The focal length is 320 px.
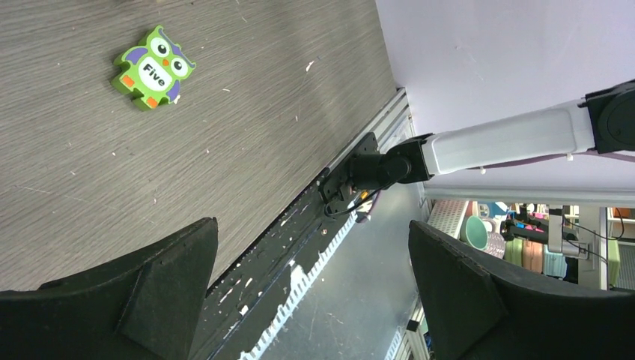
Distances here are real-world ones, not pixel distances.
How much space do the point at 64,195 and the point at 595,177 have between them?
891mm

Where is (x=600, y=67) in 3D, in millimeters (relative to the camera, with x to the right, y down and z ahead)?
(501, -202, 566)

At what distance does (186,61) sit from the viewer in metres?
0.32

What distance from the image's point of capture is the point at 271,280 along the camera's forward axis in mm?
437

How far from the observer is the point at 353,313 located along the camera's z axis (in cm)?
60.5

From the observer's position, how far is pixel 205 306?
35.8cm

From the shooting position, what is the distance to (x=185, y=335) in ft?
0.37

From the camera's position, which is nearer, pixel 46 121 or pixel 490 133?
pixel 46 121

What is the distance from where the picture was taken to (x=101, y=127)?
0.28 meters

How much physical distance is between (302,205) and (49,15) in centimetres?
34.5

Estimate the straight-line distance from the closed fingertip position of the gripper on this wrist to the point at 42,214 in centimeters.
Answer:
22.9

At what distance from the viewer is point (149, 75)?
0.29 meters

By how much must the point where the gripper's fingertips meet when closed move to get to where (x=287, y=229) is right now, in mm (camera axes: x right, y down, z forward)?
(-40, 50, 314)

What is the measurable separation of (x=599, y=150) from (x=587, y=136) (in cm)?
1.9

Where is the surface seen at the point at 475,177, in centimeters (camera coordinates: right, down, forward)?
(39.7, -1.2, 81.2)

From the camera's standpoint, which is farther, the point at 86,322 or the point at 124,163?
the point at 124,163

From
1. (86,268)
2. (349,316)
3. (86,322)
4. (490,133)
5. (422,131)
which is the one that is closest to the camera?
(86,322)

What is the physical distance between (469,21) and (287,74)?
41.1 centimetres

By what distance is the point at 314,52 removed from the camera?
19.93 inches

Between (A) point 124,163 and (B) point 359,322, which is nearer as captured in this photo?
(A) point 124,163

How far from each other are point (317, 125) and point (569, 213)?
745mm

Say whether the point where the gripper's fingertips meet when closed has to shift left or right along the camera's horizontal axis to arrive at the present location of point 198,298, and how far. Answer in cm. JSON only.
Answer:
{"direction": "left", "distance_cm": 4.3}

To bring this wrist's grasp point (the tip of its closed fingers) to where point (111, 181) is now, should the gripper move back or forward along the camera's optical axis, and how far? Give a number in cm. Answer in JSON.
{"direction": "forward", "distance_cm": 13.3}

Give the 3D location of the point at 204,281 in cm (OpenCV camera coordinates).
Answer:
(-4.6, 4.0, 13.1)

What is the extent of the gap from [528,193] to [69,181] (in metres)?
0.85

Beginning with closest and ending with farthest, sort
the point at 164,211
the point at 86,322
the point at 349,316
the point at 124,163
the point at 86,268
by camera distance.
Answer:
the point at 86,322 → the point at 86,268 → the point at 124,163 → the point at 164,211 → the point at 349,316

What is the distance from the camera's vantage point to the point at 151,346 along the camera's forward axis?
8.9cm
